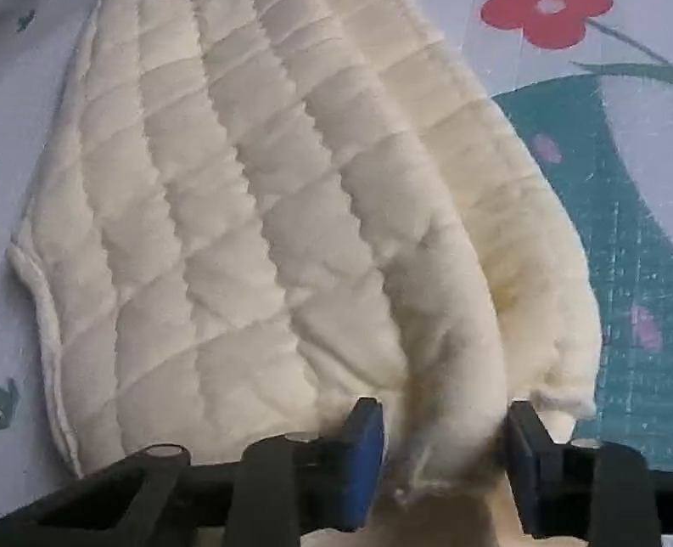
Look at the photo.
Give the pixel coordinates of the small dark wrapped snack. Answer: I don't see a small dark wrapped snack.
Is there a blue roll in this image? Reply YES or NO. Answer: NO
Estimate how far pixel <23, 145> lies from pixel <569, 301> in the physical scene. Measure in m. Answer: Approximately 0.295 m.
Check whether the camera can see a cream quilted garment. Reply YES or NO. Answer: YES
